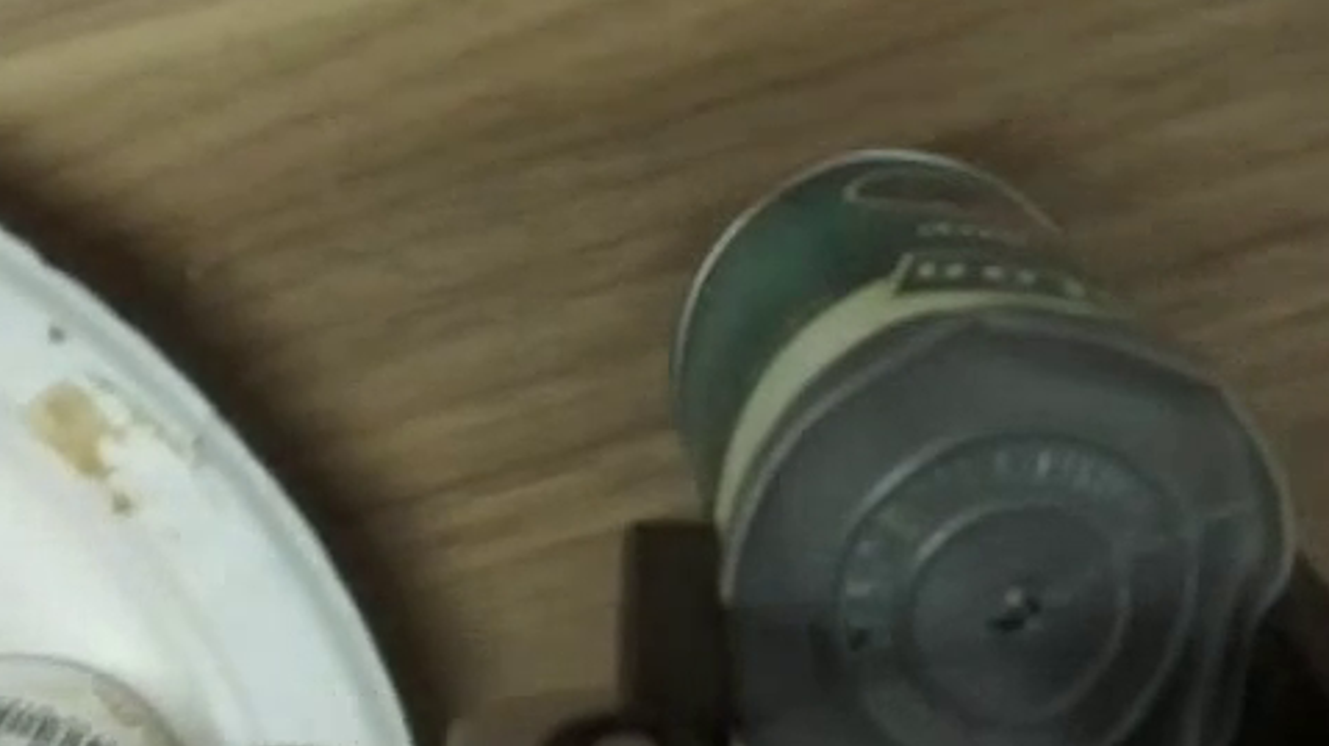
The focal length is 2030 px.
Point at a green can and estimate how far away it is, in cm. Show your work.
Position in the image: (994, 533)
Edge pixels: (717, 562), (1269, 451)
Size in the image = sqrt((1269 - 717)^2 + (562 - 451)^2) = 563 px
True size: about 4.1 cm
Distance from the camera = focal length * true size / size in the image = 2030 * 4.1 / 563 = 14.8 cm
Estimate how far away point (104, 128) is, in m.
0.225
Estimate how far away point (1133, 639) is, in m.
0.151
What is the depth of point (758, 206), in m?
0.206
